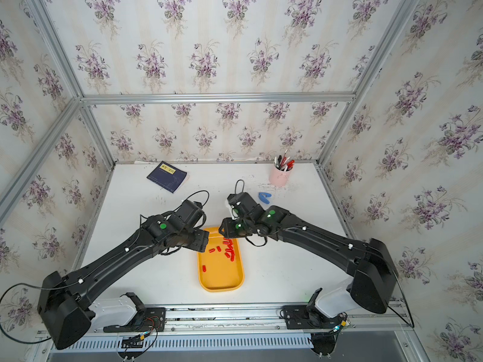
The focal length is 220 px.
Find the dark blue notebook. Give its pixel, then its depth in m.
(172, 178), 1.143 m
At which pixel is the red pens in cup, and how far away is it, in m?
(283, 162), 1.086 m
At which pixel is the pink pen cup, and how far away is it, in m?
(277, 178), 1.067 m
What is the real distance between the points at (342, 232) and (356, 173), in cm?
28.0
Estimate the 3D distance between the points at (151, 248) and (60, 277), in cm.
17.2
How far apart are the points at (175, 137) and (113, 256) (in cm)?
79.4
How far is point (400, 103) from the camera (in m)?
0.795
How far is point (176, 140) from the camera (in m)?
1.168
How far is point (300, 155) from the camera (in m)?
1.267
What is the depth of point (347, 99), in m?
0.967
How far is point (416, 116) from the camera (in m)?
0.747
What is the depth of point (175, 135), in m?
1.147
